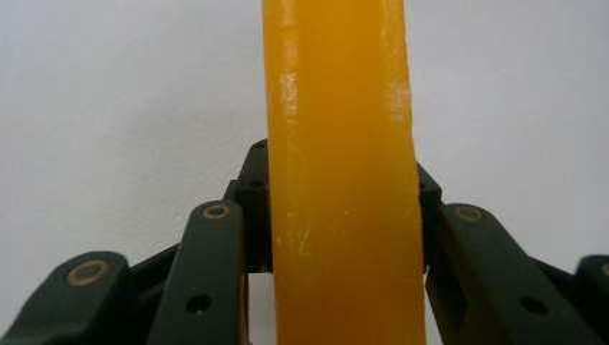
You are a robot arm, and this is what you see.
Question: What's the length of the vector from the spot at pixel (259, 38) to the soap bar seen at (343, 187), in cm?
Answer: 13.0 cm

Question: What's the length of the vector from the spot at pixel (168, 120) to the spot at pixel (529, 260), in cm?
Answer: 15.8 cm

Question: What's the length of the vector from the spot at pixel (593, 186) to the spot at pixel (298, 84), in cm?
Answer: 18.3 cm

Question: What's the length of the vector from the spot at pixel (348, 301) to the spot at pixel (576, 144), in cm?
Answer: 17.6 cm

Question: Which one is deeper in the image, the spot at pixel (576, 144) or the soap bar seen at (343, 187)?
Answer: the spot at pixel (576, 144)

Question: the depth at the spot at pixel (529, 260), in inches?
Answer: 2.4 in

